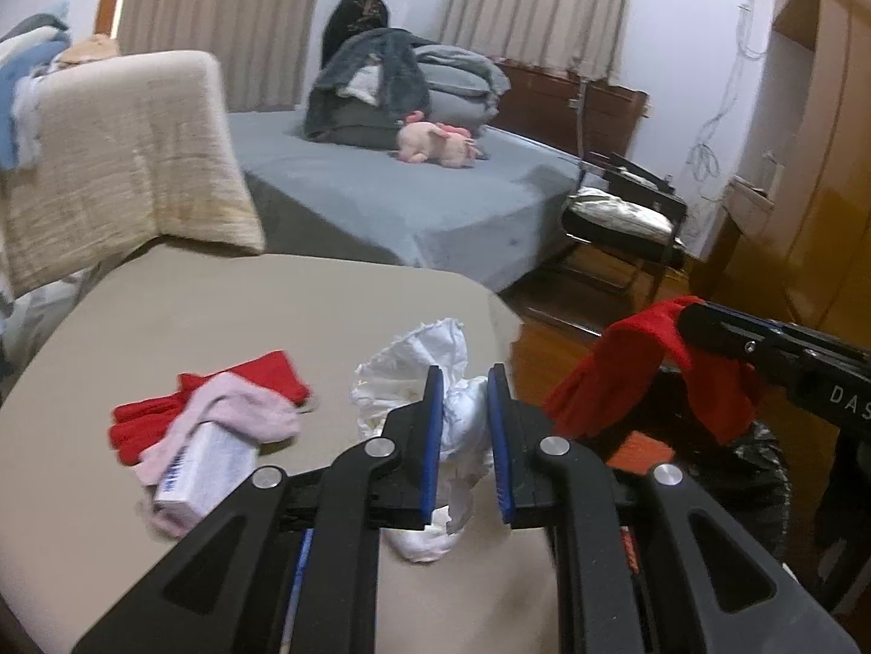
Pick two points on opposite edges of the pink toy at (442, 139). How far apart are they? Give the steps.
Real size ≈ 28.0 cm
Edge pixels: (398, 134), (474, 144)
Size in pixels = √((474 - 398)² + (144 - 134)²) = 77 px
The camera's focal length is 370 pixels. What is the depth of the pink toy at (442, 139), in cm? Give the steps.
Depth = focal length · real size / size in pixels = 370 · 28.0 / 77 = 134.5 cm
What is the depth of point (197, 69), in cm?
34.3
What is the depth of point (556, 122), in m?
2.364
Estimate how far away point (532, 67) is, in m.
2.323
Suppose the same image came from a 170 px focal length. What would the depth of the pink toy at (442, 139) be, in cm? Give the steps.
Depth = focal length · real size / size in pixels = 170 · 28.0 / 77 = 61.8 cm
